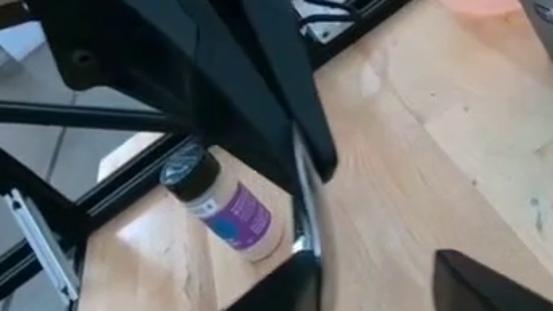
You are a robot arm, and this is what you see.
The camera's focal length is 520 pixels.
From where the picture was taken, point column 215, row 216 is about 429mm away.
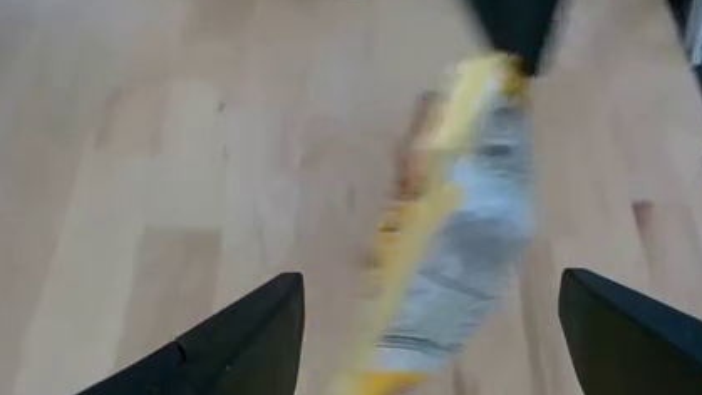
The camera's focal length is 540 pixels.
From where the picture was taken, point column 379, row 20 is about 437mm away.
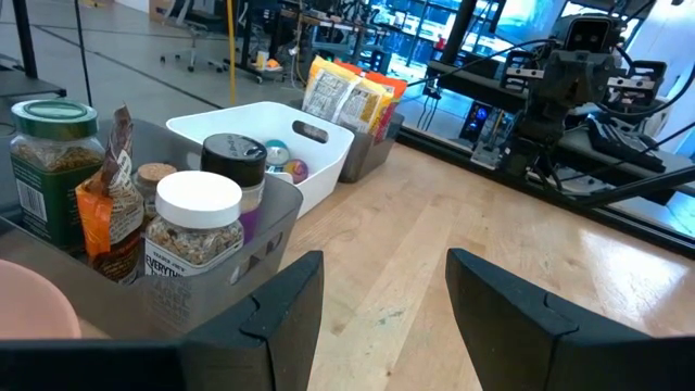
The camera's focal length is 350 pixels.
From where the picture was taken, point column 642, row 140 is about 965mm away.
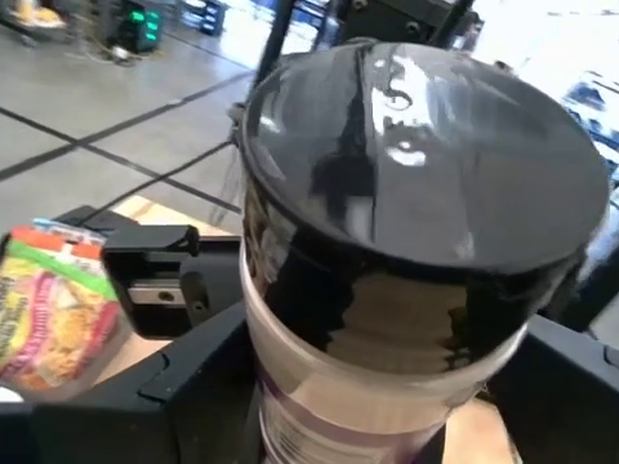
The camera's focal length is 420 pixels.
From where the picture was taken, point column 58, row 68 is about 3376mm away.
